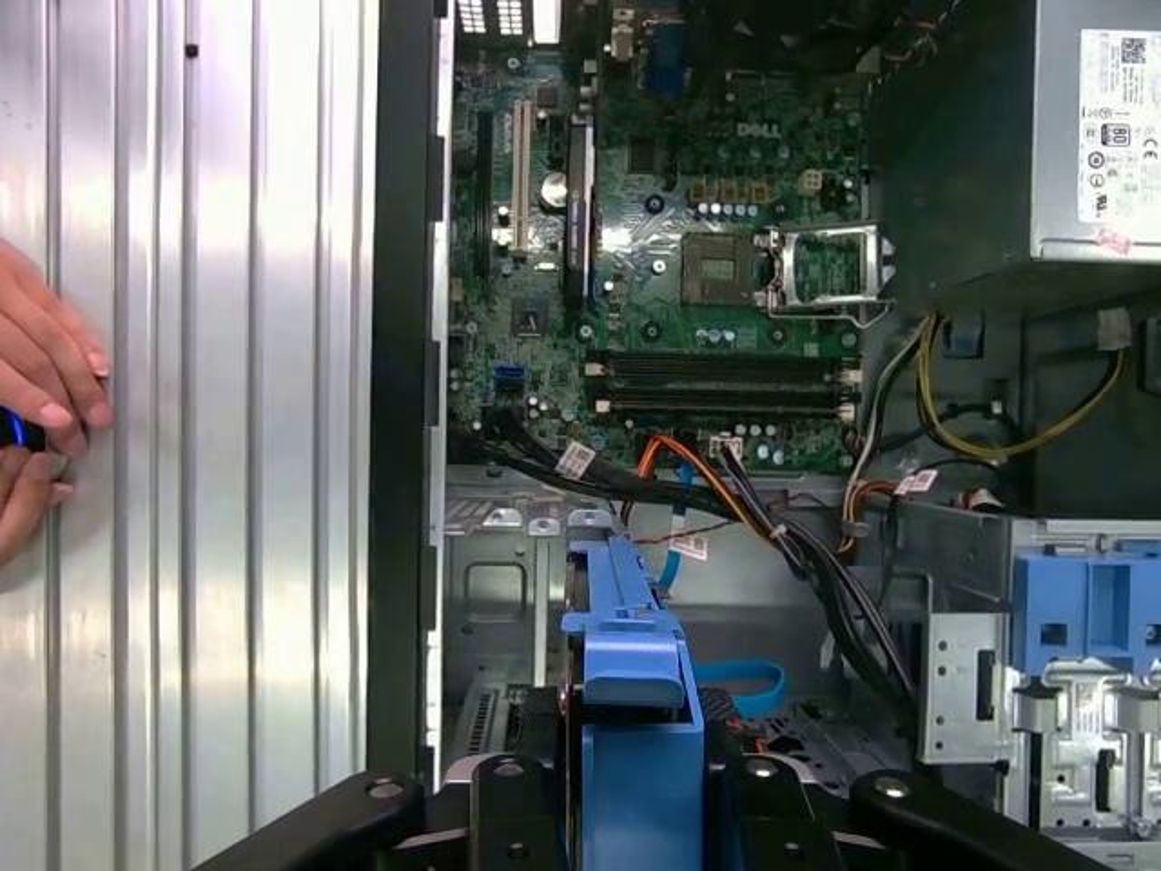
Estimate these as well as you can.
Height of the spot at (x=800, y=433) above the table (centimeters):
2
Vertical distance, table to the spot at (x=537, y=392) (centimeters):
2
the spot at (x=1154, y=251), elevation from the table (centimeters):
16
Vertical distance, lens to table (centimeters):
44
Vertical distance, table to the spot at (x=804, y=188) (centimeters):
3
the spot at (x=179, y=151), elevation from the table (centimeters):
0
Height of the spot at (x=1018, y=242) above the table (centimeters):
15
